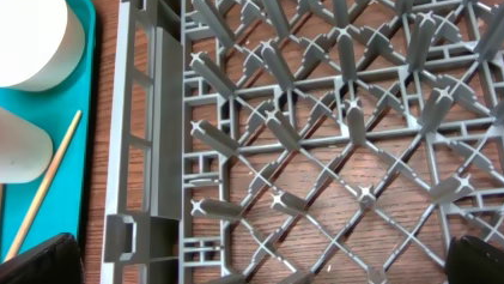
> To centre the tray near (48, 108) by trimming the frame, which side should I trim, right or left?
right
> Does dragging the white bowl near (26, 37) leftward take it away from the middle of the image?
yes
